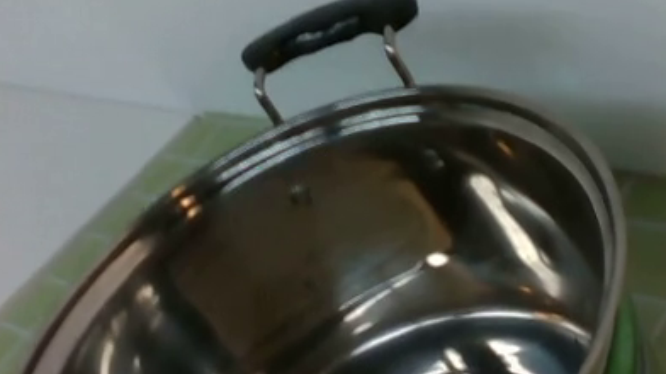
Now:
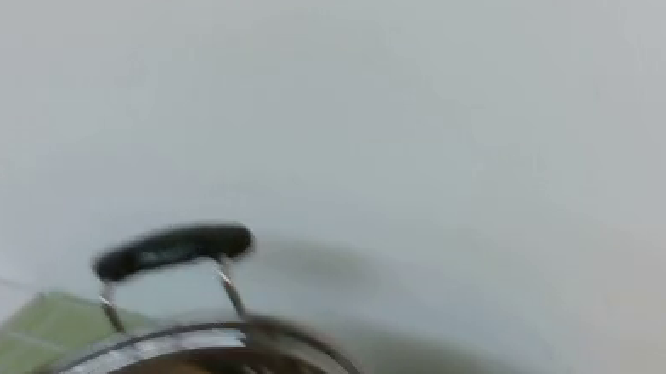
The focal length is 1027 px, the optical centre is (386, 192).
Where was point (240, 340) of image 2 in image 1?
[418, 115]
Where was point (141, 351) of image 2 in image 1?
[307, 138]
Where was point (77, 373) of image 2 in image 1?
[239, 170]
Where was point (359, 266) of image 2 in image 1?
[541, 22]
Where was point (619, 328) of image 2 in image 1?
out of view
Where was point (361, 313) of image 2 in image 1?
[546, 80]
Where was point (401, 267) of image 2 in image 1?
[594, 15]
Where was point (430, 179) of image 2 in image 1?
out of view
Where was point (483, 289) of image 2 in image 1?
out of view
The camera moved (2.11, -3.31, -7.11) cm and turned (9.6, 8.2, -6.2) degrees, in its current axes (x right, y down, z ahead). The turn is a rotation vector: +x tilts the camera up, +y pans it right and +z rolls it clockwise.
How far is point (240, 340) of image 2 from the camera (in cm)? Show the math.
In image 1: (418, 115)
Lens distortion: small
Without the rotation = (418, 115) rotated by (-9.6, -8.2, 6.2) degrees = (269, 283)
Parallax in y = 283 − 340 = -57 px
Pixels from centre = 283 − 192 = 91 px
Depth = (focal length × move down − pixels from centre × move ahead) ÷ parallax = (1027 × (-3.31) − 91 × (-7.11)) ÷ (-57) = (-3399.37 − (-647.01)) ÷ (-57) = -2752.36 ÷ (-57) = 48.3 cm
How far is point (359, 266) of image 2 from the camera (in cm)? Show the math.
In image 1: (541, 22)
Lens distortion: small
Without the rotation = (541, 22) rotated by (-9.6, -8.2, 6.2) degrees = (400, 206)
Parallax in y = 206 − 266 = -60 px
Pixels from centre = 206 − 192 = 14 px
Depth = (focal length × move down − pixels from centre × move ahead) ÷ parallax = (1027 × (-3.31) − 14 × (-7.11)) ÷ (-60) = (-3399.37 − (-99.54)) ÷ (-60) = -3299.83 ÷ (-60) = 55.0 cm
